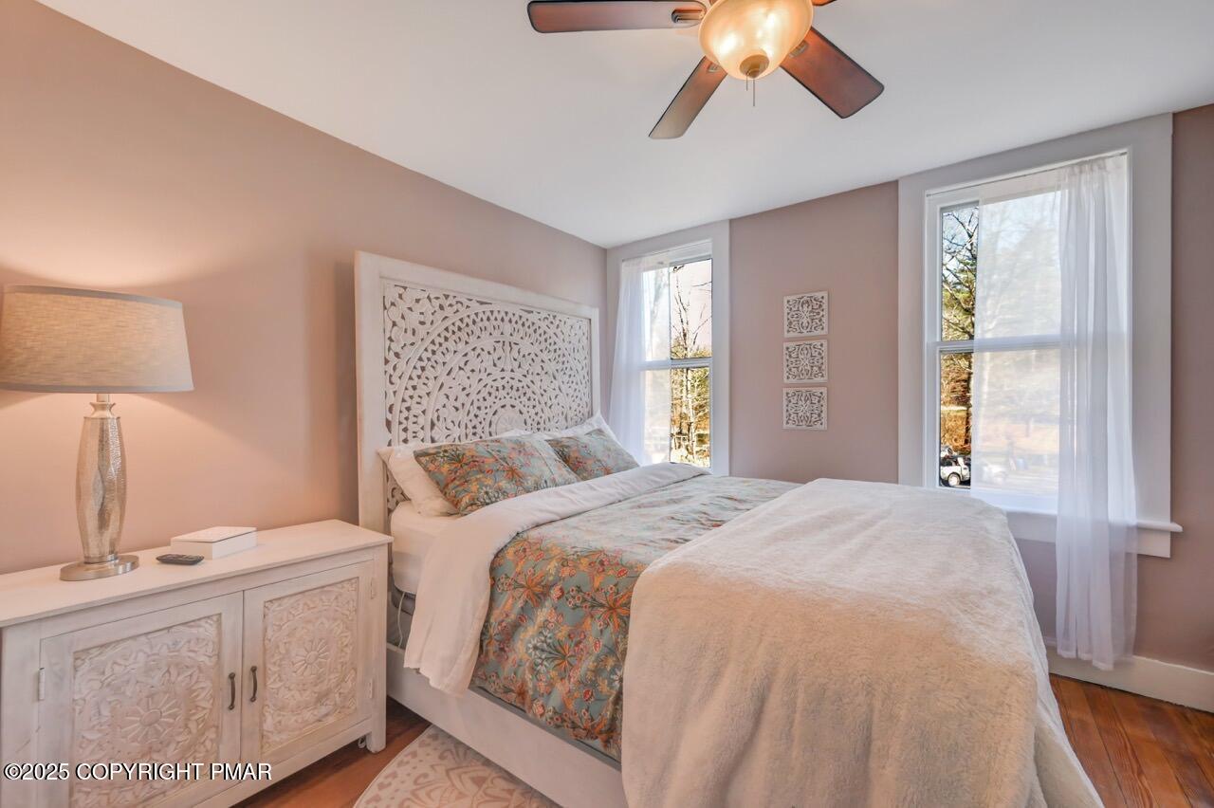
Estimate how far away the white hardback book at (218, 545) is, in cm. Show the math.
Edge pixels: (169, 551), (257, 533)
Physical size ≈ 28.0 cm
Apparent size = √((257 − 169)² + (551 − 533)²) = 90 px
Focal length ≈ 470 px
Distance from the camera = focal length × physical size ÷ apparent size = 470 × 28.0 ÷ 90 = 146.2 cm
